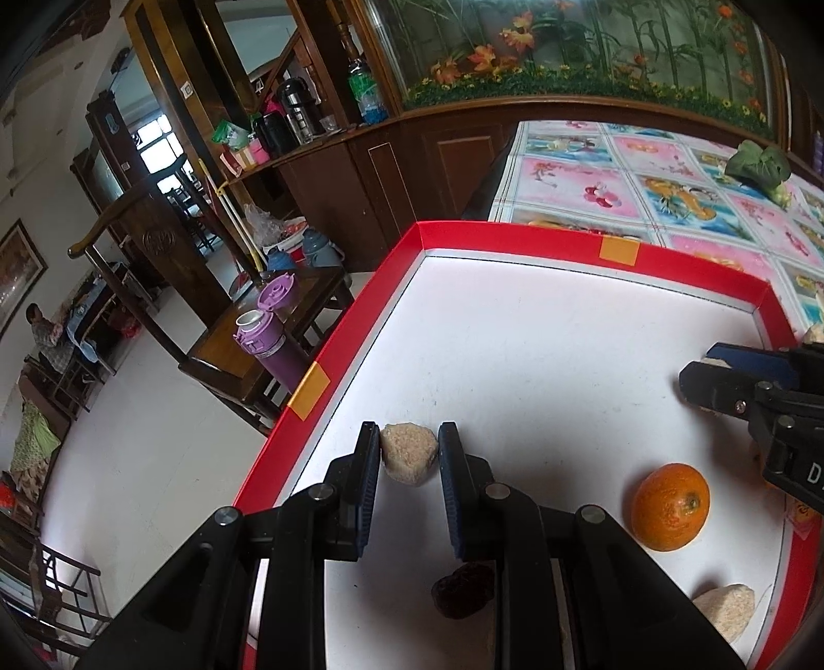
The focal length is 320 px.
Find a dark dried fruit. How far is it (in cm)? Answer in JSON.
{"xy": [464, 590], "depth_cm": 7.9}
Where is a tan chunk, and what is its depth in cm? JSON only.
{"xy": [410, 454], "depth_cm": 11.7}
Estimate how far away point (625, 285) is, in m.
0.161
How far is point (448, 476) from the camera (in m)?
0.087
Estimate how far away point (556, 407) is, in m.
0.128
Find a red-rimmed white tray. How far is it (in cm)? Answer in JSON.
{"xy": [515, 243], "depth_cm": 18.7}
